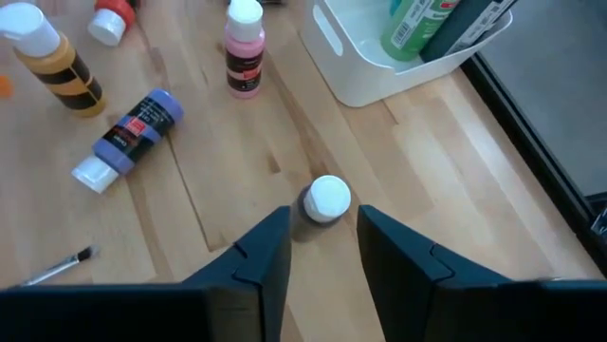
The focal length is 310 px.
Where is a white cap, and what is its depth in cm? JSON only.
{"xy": [327, 199], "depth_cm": 19.2}
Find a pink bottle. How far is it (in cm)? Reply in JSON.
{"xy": [245, 34], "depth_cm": 24.1}
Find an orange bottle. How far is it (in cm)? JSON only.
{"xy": [45, 51], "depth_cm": 21.1}
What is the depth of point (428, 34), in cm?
33.4
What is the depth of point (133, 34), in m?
0.321
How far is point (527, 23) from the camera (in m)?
1.795
